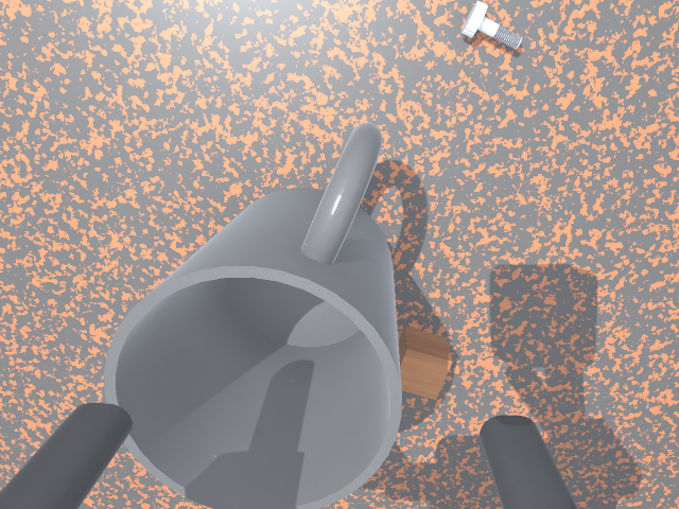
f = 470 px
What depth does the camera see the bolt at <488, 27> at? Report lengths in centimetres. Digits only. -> 17.0
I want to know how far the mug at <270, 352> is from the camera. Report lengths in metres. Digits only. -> 0.216
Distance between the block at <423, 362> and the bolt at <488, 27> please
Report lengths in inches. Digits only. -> 5.4
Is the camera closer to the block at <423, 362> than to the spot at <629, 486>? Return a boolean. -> True
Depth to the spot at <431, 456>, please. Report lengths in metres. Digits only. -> 0.248
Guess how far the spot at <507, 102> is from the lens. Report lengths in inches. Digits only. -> 7.3
